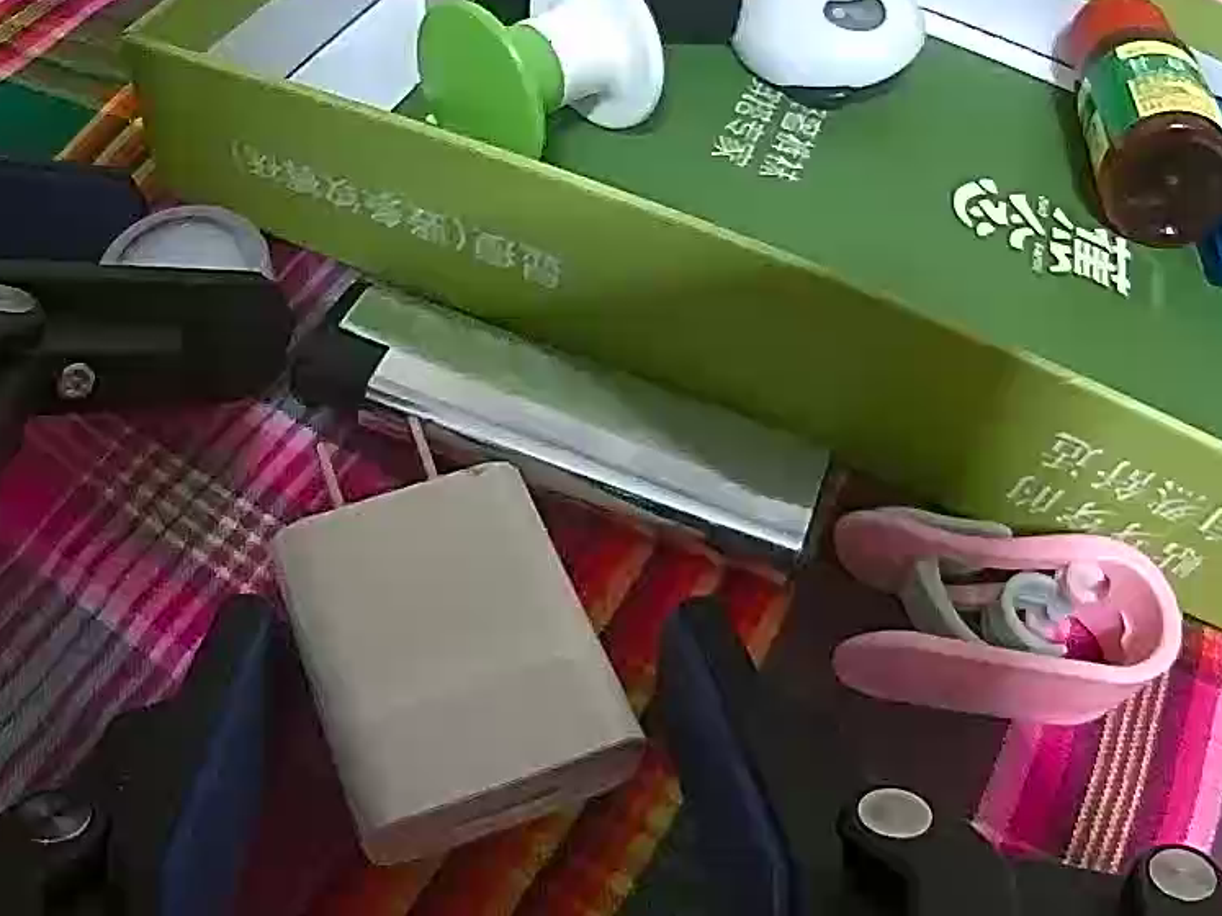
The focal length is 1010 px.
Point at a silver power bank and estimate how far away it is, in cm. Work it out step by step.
Pixel: (586, 427)
Opposite edges: (381, 358), (816, 516)
Apparent span = √((816 − 381)² + (516 − 358)²) = 463 px
True span ≈ 6.4 cm
Depth = focal length × true span ÷ apparent span = 1010 × 6.4 ÷ 463 = 14.0 cm
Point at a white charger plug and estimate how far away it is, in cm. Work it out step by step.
Pixel: (463, 656)
Opposite edges: (314, 705), (586, 615)
Apparent span = √((586 − 314)² + (705 − 615)²) = 287 px
True span ≈ 3.1 cm
Depth = focal length × true span ÷ apparent span = 1010 × 3.1 ÷ 287 = 10.9 cm
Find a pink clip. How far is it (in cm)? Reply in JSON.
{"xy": [1011, 615], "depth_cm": 11.2}
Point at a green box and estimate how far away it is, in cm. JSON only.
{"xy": [635, 321], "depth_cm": 13.8}
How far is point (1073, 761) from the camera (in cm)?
11.1
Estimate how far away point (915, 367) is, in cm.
11.7
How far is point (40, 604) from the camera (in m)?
0.130
